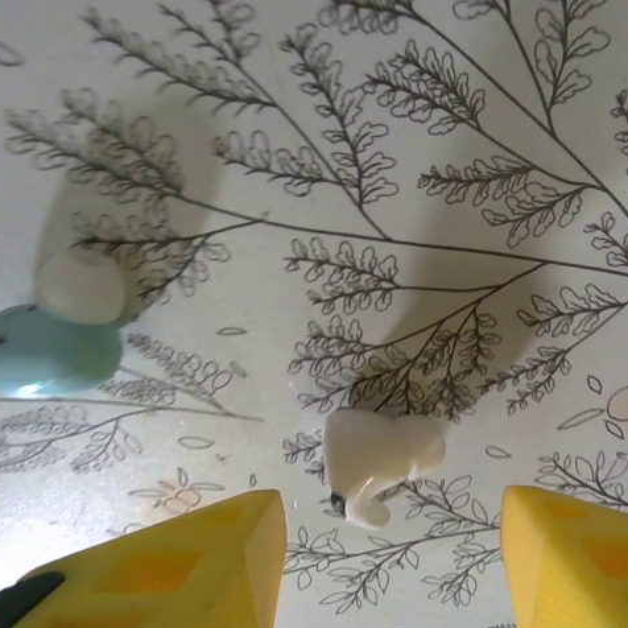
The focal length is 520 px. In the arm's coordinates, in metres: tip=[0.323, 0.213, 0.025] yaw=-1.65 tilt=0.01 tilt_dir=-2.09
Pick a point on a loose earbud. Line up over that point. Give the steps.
Loose earbud: pixel (377, 462)
Going straight down, the gripper lands at: (394, 506)
Gap right in the image ≈ -0.003 m
Gap up in the image ≈ 0.010 m
Image right, in the arm's axes = (cos(yaw), sin(yaw)) = (cos(-1.65), sin(-1.65)) = (-0.079, -0.997)
Image up, in the arm's axes = (-sin(yaw), cos(yaw)) = (0.997, -0.079)
Move = gap right × image right + gap up × image up = -0.003 × (-0.079, -0.997) + 0.010 × (0.997, -0.079) = (0.010, 0.002) m
Goal = tip + move = (0.323, 0.213) + (0.010, 0.002) = (0.333, 0.215) m
Length of the move = √(0.010² + 0.002²) = 0.010 m
Lined up already (within 0.02 m)? 0.010 < 0.02, so yes
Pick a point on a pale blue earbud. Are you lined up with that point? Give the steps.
Pale blue earbud: pixel (44, 347)
Going straight down, the gripper lands at: (394, 506)
Gap right in the image ≈ -0.052 m
Gap up in the image ≈ 0.036 m
Image right, in the arm's axes = (cos(yaw), sin(yaw)) = (cos(-1.65), sin(-1.65)) = (-0.079, -0.997)
Image up, in the arm's axes = (-sin(yaw), cos(yaw)) = (0.997, -0.079)
Move = gap right × image right + gap up × image up = -0.052 × (-0.079, -0.997) + 0.036 × (0.997, -0.079) = (0.040, 0.049) m
Goal = tip + move = (0.323, 0.213) + (0.040, 0.049) = (0.363, 0.262) m
Length of the move = √(0.040² + 0.049²) = 0.063 m
Lined up (within 0.02 m)? 0.063 ≥ 0.02, so no
